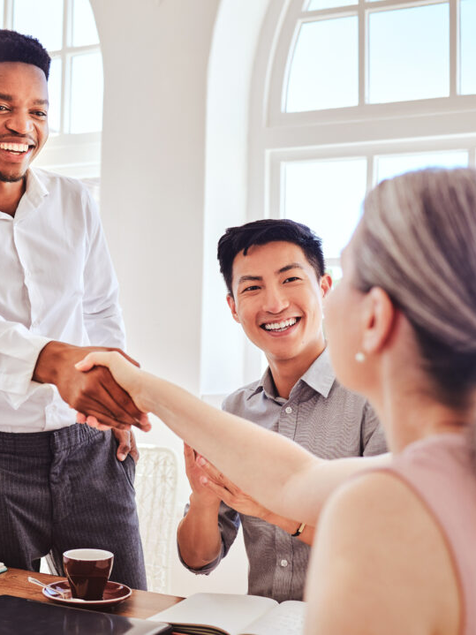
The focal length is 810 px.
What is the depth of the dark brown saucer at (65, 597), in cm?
138.1
